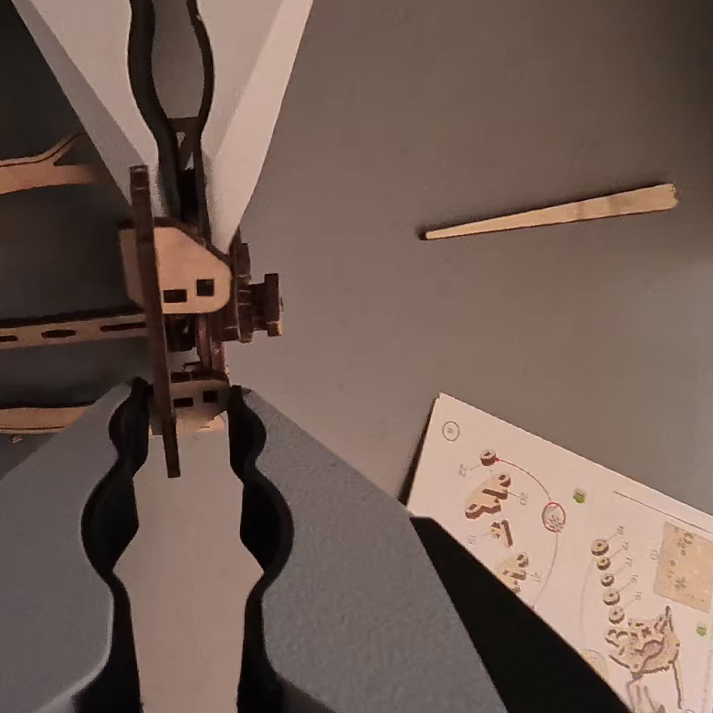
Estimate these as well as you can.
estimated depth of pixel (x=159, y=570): 0.173 m.
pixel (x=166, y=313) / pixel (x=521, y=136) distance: 0.157 m.
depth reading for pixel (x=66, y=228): 0.170 m.
